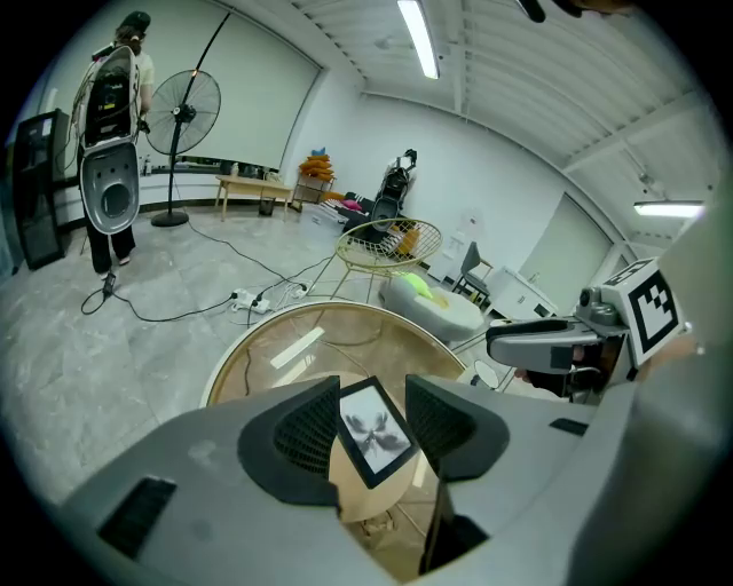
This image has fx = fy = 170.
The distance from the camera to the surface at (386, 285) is 1.24 meters.
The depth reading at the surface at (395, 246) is 2.37 meters.
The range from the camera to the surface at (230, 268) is 0.98 meters.
